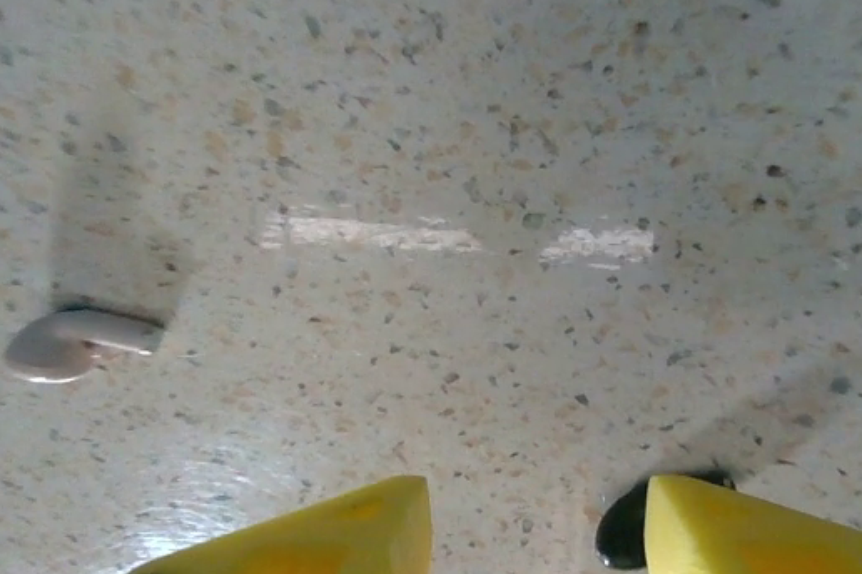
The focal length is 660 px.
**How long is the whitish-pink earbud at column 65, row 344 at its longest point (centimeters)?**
2.8 cm

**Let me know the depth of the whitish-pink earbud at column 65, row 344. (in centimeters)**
13.4 cm

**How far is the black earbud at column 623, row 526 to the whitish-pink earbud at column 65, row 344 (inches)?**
4.8 in

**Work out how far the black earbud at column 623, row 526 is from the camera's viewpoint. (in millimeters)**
140 mm

